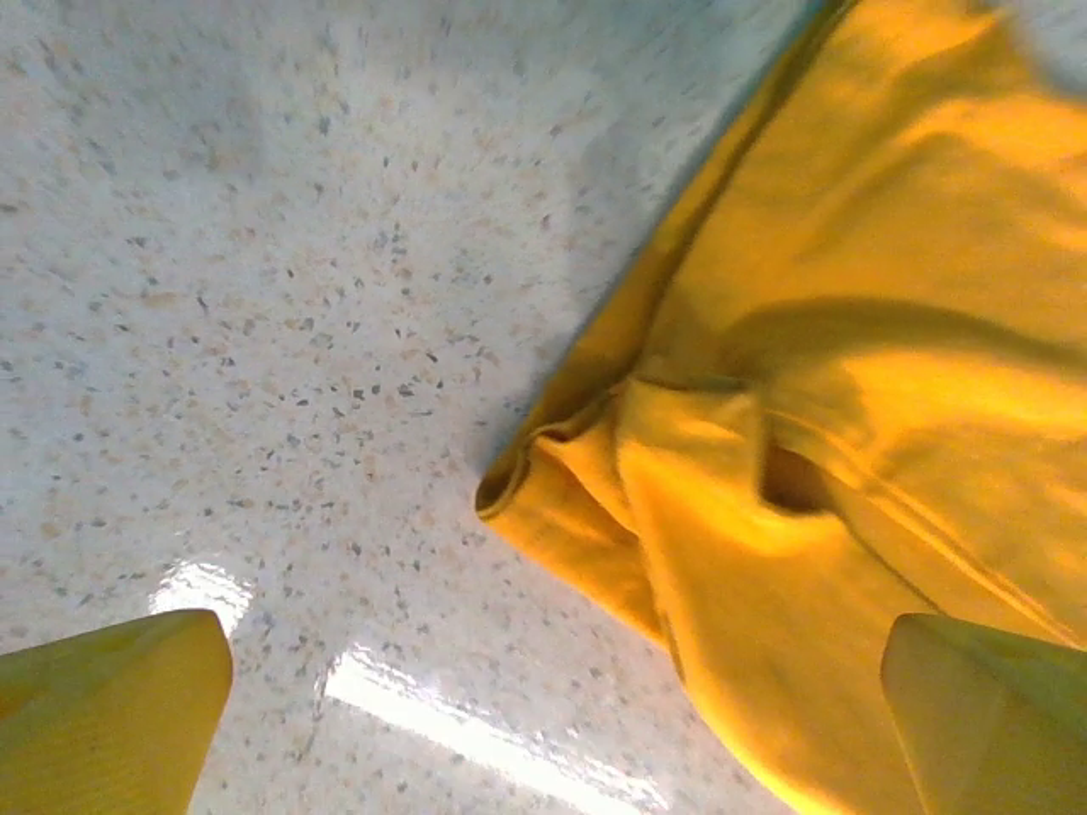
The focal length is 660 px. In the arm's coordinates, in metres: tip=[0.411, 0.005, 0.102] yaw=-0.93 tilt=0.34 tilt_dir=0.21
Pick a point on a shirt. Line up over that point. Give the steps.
Shirt: at (561, 484)
Spot straight below the gripper: (511, 494)
Offset right in the image ≈ 0.013 m
Offset up in the image ≈ 0.001 m
Image right, in the arm's axes = (cos(yaw), sin(yaw)) = (cos(-0.93), sin(-0.93)) = (0.598, -0.802)
Image up, in the arm's axes = (-sin(yaw), cos(yaw)) = (0.802, 0.598)
Move = offset right · image right + offset up · image up = 0.013 · (0.598, -0.802) + 0.001 · (0.802, 0.598) = (0.009, -0.010) m
Target = tip + move = (0.411, 0.005) + (0.009, -0.010) = (0.420, -0.005) m
Length of the move = √(0.009² + (-0.010)²) = 0.013 m
Lined up to begin with (within 0.02 m)? 0.013 < 0.02, so yes
